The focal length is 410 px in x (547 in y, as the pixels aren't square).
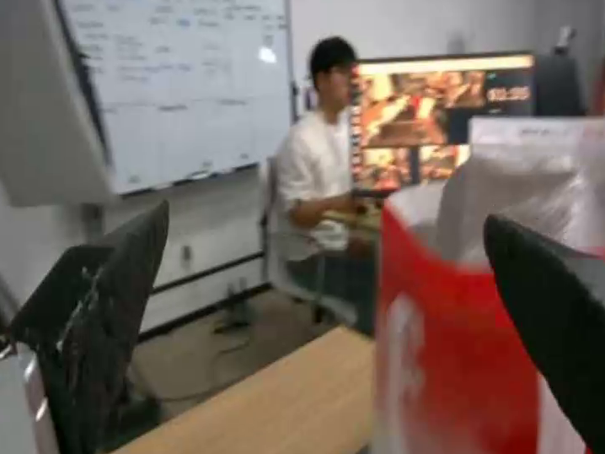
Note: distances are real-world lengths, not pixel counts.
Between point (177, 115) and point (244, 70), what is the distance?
1.891ft

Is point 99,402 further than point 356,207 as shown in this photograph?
No

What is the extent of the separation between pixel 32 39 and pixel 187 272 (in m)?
1.864

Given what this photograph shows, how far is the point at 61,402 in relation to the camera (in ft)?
0.251

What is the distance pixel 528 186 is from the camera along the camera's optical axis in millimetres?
501

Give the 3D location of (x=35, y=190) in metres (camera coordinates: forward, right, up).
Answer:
(1.525, -1.019, 0.105)

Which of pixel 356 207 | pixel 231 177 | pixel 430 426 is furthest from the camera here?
pixel 231 177

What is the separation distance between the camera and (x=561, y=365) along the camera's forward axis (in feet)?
0.307

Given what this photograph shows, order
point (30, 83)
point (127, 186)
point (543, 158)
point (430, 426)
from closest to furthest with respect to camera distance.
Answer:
point (430, 426) → point (543, 158) → point (30, 83) → point (127, 186)

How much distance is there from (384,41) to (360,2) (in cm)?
39.6

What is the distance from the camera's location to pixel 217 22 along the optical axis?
9.103 feet

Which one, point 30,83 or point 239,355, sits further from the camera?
point 239,355

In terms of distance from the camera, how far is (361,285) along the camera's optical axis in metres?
1.901

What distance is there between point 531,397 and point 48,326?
0.257 metres

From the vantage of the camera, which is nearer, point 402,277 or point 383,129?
point 402,277

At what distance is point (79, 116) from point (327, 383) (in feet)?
3.621

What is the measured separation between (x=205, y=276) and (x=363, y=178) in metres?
1.889

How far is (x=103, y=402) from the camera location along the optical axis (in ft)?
0.298

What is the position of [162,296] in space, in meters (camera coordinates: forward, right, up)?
(2.846, -0.987, -0.366)

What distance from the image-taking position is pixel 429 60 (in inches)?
57.01

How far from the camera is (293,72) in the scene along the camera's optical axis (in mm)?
3249

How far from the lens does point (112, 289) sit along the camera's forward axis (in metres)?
0.095

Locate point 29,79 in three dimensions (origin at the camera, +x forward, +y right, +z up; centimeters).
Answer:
(129.8, -88.8, 35.9)
